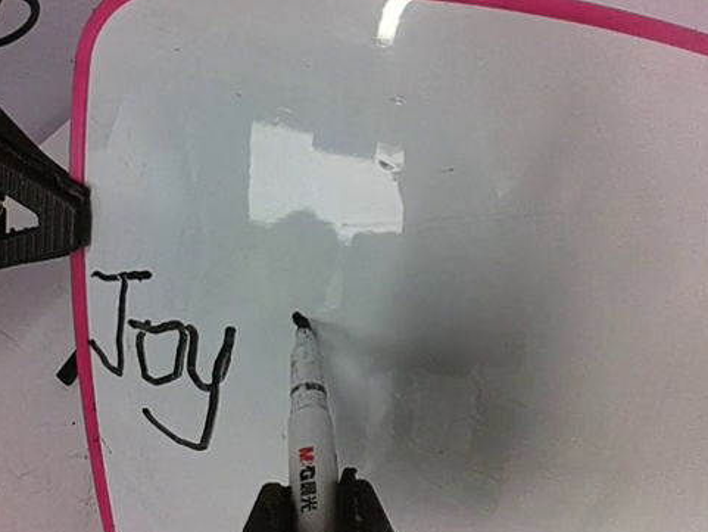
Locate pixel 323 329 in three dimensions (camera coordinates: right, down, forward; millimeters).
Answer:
(-9, 18, 141)

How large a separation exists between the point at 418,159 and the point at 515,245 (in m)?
0.033

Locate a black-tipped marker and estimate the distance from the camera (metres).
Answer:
(306,403), 0.114 metres

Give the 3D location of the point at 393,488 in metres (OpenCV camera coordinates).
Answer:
(0.014, 0.071, 0.153)

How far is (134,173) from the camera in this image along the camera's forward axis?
13.6cm

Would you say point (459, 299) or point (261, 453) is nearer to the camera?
point (459, 299)

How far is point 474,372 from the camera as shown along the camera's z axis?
0.138 metres

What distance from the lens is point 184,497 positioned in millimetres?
169

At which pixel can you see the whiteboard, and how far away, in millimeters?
(515, 264), 128 millimeters

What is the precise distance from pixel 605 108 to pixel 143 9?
12.7cm

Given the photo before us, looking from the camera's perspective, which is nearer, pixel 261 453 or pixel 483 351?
pixel 483 351

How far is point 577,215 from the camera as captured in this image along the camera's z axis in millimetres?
122

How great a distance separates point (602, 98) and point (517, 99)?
0.074 feet

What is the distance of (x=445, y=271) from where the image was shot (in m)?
0.132

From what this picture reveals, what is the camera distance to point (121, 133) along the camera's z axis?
0.133 metres

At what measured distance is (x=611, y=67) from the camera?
109 mm

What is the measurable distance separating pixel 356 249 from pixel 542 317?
54 millimetres

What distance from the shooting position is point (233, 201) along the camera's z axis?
0.441ft

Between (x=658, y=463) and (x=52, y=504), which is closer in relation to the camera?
(x=658, y=463)
